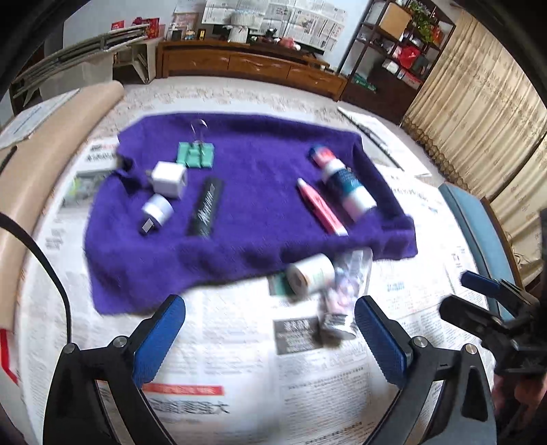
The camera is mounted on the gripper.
Taking depth into account, the green binder clip @ (196, 154) and the purple towel @ (260, 192) are 9 cm apart.
Measured from the camera, the small white roll @ (309, 277) is 16 cm away.
The distance from the camera to the white-and-blue bottle @ (349, 190) is 22 cm.
From where the picture was taken, the white charger cube @ (168, 180) is about 17 cm away.
The distance between the lens and the newspaper @ (239, 359) is 14 cm.
The estimated depth of the small white cap @ (156, 211) from the camera is 16 cm.
For the pink tube @ (321, 209) versus the wooden cabinet @ (250, 65), the deeper object is the wooden cabinet.
